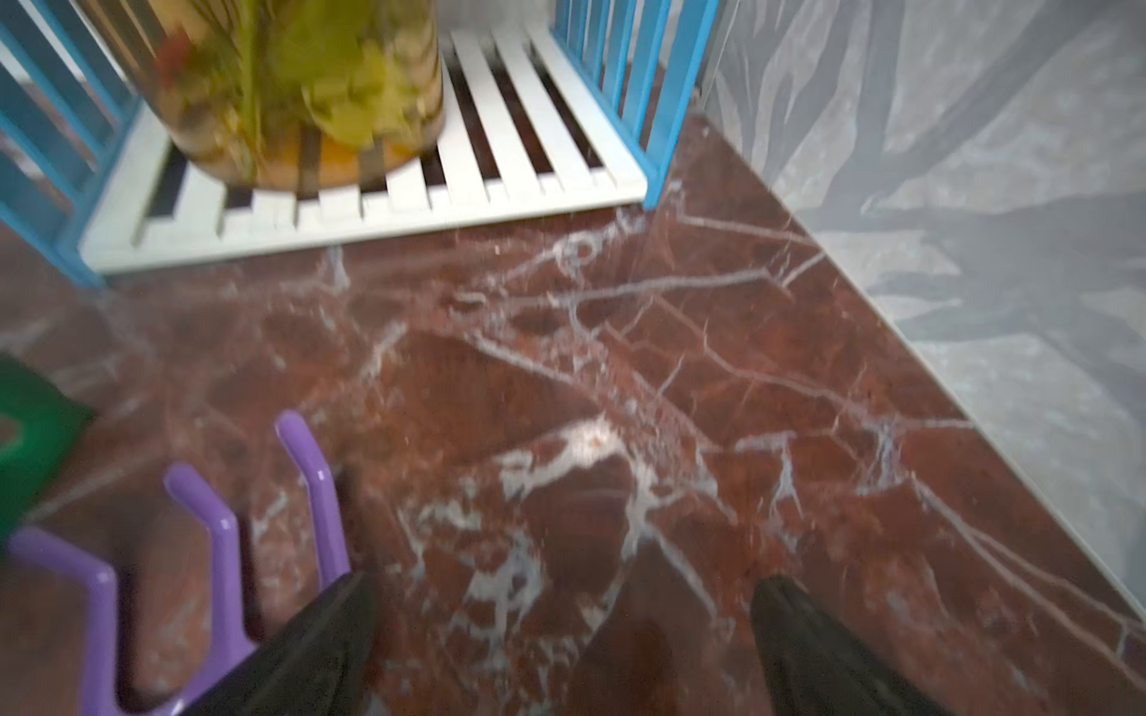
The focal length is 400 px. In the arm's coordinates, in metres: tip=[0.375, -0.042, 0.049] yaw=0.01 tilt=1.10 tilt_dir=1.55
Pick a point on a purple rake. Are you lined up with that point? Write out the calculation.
Purple rake: pixel (216, 559)
Where the gripper would land if lowered straight down: (553, 614)
Offset right in the image ≈ -0.108 m
Offset up in the image ≈ 0.011 m
Image right, in the arm's axes = (cos(yaw), sin(yaw)) = (cos(0.01), sin(0.01)) = (1.000, 0.010)
Image up, in the arm's axes = (-sin(yaw), cos(yaw)) = (-0.010, 1.000)
Move = offset right * image right + offset up * image up = -0.108 * (1.000, 0.010) + 0.011 * (-0.010, 1.000) = (-0.108, 0.010) m
Target = tip + move = (0.375, -0.042) + (-0.108, 0.010) = (0.267, -0.032) m
Distance to move = sqrt((-0.108)^2 + 0.010^2) = 0.108 m
Lined up (within 0.02 m)? 0.108 >= 0.02, so no
